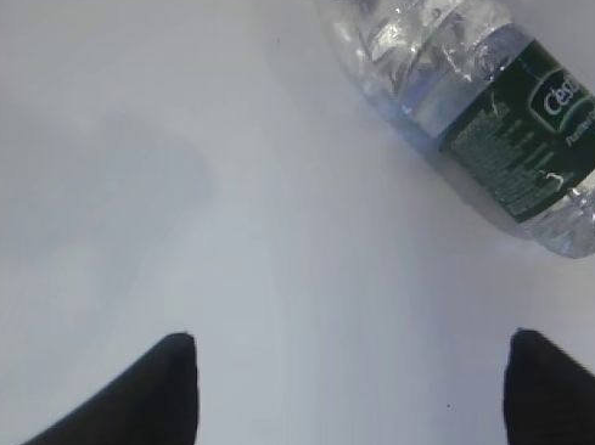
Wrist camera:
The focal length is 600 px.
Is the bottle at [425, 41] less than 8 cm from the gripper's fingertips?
No
